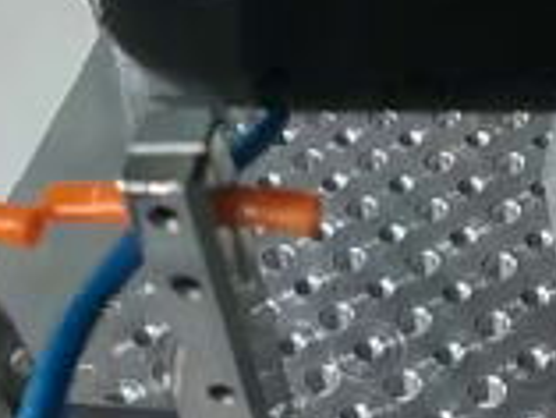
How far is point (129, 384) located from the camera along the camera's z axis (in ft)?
0.901

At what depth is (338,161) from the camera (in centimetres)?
31.1

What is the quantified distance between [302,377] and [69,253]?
8.6cm

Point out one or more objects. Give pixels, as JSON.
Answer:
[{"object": "drilled metal strip", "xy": [239, 405]}]

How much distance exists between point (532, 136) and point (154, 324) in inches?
4.80

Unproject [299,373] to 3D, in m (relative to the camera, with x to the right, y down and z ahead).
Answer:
(0.005, 0.041, 0.266)

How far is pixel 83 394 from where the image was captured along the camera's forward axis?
276mm

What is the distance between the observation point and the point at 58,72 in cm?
158.4

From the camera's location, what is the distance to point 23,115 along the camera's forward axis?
5.031ft

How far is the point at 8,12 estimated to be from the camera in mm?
1717

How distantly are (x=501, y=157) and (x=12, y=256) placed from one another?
145 millimetres

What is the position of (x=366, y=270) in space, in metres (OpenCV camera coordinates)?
(0.023, 0.016, 0.285)

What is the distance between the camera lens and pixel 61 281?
30.5cm

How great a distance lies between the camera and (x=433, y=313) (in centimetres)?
27.0
